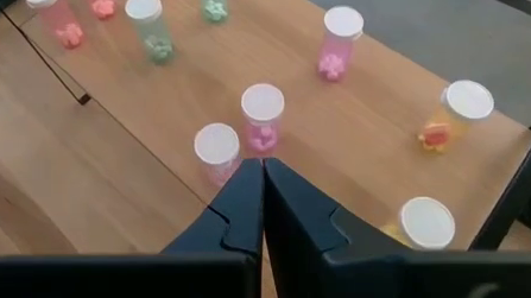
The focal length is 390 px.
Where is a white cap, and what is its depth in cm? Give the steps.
Location: (427, 219)
Edge pixels: (402, 223), (454, 223)
Apparent size = 454 - 402 = 52 px
Actual size ≈ 2.6 cm
Depth = focal length × actual size / apparent size = 390 × 2.6 / 52 = 19.5 cm
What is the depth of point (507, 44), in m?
1.474
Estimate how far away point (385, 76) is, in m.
0.310
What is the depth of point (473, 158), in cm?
27.2
